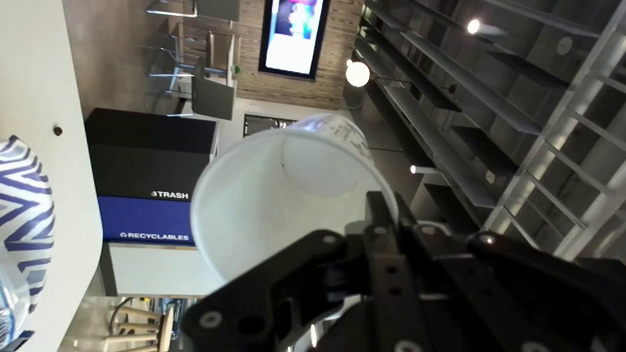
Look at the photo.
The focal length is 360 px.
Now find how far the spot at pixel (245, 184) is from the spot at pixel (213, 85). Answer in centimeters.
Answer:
323.2 cm
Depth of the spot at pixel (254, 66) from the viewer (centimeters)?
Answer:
415.1 cm
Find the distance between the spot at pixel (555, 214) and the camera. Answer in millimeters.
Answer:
2178 mm
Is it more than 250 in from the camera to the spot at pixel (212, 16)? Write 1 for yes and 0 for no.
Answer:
0
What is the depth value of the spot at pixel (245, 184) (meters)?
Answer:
0.188 m
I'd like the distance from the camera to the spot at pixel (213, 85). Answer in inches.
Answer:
125.6 in
